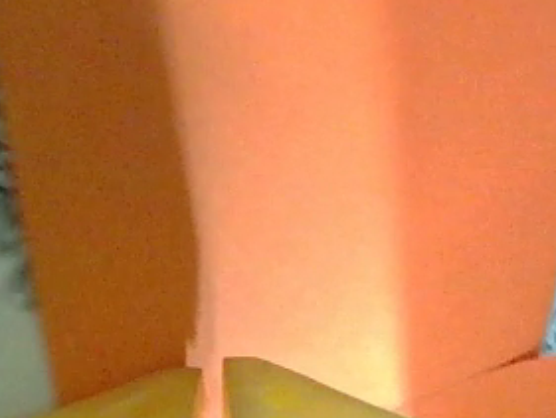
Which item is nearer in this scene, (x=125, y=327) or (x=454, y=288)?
(x=125, y=327)

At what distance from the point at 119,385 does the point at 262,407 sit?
0.054 ft

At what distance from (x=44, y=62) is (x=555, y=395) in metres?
0.16

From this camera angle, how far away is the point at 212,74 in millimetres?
76

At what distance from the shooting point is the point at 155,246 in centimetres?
8.1

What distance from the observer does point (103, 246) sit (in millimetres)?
76

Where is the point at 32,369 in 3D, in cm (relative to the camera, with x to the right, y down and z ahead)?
(-2.4, 1.6, 7.7)

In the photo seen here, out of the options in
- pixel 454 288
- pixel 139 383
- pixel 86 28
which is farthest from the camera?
pixel 454 288

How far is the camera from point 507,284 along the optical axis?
148mm

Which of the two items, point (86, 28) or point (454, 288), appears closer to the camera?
point (86, 28)

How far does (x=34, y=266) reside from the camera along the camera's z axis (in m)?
0.07

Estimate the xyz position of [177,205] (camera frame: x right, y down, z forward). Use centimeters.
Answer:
(-1.1, 0.0, 8.1)

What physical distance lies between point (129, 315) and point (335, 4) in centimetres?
4.1

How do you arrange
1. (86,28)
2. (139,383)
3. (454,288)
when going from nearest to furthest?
1. (86,28)
2. (139,383)
3. (454,288)

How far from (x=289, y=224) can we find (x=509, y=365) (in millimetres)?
85

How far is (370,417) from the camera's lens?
0.259 feet

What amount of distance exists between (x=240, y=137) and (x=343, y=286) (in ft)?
0.11

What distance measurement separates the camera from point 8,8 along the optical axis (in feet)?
0.20

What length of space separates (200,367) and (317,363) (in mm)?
23

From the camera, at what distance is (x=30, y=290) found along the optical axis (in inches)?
2.88

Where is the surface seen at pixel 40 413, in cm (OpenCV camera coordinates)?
(-2.4, 2.1, 8.0)

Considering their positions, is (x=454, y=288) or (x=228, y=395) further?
(x=454, y=288)

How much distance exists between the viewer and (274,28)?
3.15 inches
